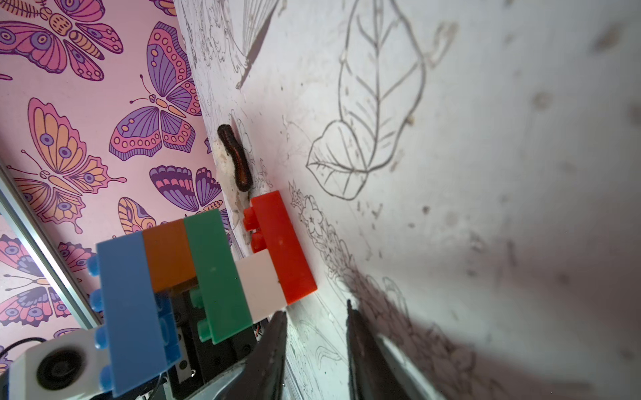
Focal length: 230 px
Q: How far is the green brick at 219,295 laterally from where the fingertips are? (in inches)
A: About 1.9 in left, I think.
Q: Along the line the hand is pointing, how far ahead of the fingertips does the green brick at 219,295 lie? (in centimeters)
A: 1.7 cm along the approach axis.
